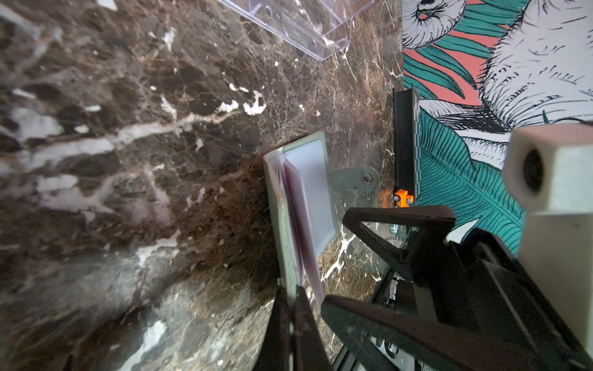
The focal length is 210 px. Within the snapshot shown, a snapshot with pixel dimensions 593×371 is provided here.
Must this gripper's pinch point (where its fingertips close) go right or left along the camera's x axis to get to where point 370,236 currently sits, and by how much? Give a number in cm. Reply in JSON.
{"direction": "right", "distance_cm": 6.9}

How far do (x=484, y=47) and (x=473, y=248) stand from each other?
62.5cm

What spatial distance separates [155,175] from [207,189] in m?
0.026

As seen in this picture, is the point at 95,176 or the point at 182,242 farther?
the point at 182,242

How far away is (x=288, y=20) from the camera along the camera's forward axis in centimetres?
16.7

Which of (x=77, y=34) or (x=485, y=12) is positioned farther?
(x=485, y=12)

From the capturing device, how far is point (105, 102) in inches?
3.17

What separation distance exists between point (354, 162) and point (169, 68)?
236 mm

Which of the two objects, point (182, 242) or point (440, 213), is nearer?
point (182, 242)

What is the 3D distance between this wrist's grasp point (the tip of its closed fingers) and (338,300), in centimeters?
2.9

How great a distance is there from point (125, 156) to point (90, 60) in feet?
0.113

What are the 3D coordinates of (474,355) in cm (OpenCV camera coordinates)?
(7.0, 6.2, 7.9)

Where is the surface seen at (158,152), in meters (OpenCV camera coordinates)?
(-0.060, -0.011, 0.095)

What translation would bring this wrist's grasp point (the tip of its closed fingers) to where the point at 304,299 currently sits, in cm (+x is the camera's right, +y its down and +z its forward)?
(0.7, -0.6, -1.1)

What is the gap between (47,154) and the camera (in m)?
0.069

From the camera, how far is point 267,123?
0.151m

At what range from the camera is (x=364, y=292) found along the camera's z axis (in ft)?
1.035

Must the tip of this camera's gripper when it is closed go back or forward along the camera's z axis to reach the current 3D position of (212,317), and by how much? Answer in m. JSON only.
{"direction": "forward", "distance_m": 0.021}

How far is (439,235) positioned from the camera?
158 mm

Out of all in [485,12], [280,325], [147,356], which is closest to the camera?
[280,325]

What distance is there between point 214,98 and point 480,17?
737 mm

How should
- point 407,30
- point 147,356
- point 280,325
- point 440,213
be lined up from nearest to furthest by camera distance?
point 280,325 → point 147,356 → point 440,213 → point 407,30

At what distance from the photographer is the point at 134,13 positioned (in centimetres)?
8.8

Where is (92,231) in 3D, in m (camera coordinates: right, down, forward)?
(-0.074, 0.018, 0.078)

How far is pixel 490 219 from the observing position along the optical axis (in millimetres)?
542

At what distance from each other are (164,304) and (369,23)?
422 millimetres

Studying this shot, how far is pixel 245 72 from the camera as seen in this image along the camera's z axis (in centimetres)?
13.5
